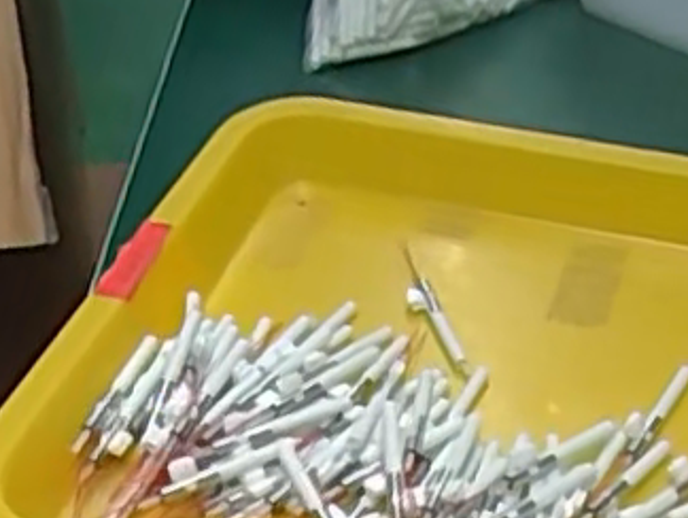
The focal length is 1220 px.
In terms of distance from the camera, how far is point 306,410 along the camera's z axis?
1.386 feet

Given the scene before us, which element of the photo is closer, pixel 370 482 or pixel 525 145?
pixel 370 482

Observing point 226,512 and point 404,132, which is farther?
point 404,132

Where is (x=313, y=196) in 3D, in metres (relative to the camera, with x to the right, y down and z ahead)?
(-0.013, -0.027, 0.549)

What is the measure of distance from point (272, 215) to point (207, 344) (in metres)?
0.102

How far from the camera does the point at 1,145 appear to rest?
646mm

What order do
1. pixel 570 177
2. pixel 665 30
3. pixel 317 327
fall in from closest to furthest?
pixel 317 327 → pixel 570 177 → pixel 665 30

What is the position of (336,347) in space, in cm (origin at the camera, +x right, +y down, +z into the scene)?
(-0.3, 3.3, 45.4)

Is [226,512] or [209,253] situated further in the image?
[209,253]

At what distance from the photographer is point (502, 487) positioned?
387 mm

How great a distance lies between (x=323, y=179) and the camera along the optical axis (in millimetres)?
548

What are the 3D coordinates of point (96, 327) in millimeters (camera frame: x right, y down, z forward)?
(-87, 25, 440)

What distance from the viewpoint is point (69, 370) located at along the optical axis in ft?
1.386

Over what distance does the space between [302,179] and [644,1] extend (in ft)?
0.800

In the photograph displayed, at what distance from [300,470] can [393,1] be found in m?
0.317

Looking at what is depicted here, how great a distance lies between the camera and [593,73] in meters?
0.673

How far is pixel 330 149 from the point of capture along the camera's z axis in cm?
54.3

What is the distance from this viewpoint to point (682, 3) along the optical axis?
2.153ft

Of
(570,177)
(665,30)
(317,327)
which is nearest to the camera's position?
(317,327)

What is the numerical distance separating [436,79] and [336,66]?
55 millimetres

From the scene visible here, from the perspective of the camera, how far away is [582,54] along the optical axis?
0.676 meters

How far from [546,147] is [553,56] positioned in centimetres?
17.1

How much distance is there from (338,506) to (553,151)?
19.8 centimetres
